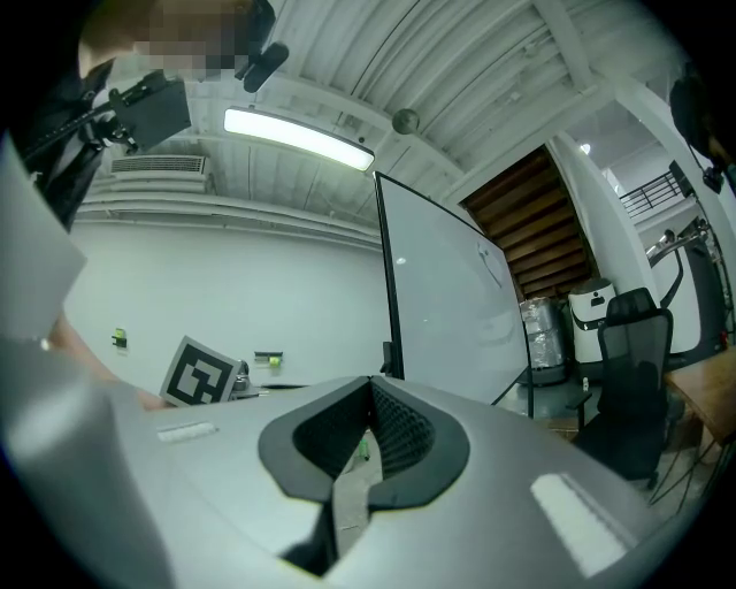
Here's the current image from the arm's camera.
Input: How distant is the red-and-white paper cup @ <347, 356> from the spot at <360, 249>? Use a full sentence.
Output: I don't see the red-and-white paper cup anywhere in the frame.
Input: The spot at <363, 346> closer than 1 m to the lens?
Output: no
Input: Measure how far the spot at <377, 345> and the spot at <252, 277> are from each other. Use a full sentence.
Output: distance from the spot at <377, 345> to the spot at <252, 277> is roughly 1.83 m
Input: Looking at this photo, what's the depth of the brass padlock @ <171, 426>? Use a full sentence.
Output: The camera can't see the brass padlock from here.
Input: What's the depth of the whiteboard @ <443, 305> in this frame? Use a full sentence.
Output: From where the picture was taken, the whiteboard @ <443, 305> is about 0.53 m away.
